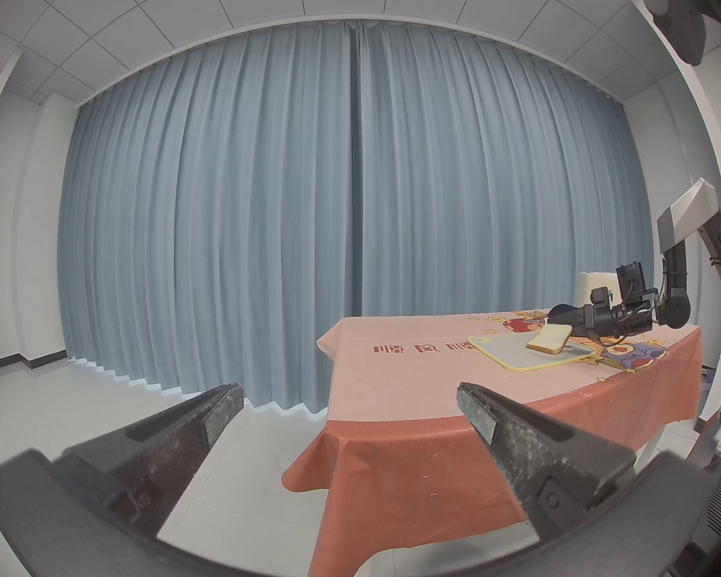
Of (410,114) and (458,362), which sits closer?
(458,362)

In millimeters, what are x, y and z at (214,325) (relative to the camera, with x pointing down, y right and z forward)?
(237, -895, 1262)

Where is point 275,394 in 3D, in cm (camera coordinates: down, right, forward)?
(68.3, -53.1, 135.1)

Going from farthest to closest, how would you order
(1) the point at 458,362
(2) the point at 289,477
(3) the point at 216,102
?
1. (3) the point at 216,102
2. (1) the point at 458,362
3. (2) the point at 289,477

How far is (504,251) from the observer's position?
133.8cm

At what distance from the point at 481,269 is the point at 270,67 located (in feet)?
6.405

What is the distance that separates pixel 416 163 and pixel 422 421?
1374 mm

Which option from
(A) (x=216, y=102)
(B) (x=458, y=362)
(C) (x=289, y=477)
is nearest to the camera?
(C) (x=289, y=477)

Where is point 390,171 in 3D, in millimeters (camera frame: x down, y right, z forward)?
(-678, 184, 1247)

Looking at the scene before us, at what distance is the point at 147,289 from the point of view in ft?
3.866

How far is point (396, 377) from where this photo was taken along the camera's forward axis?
37.1 centimetres

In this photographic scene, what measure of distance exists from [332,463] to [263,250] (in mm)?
1230

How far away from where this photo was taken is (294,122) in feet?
3.882

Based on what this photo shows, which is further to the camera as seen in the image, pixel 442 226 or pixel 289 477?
pixel 442 226

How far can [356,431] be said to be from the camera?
0.787 ft

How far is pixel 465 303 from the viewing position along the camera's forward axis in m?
1.320

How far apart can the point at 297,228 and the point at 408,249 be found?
640 millimetres

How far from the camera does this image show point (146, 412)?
3.349 feet

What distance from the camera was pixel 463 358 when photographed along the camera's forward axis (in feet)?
1.435

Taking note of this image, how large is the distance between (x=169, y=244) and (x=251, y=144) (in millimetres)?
822

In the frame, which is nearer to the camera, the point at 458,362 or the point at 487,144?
the point at 458,362

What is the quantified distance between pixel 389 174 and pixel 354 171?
207mm

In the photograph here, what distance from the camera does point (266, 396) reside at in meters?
1.356
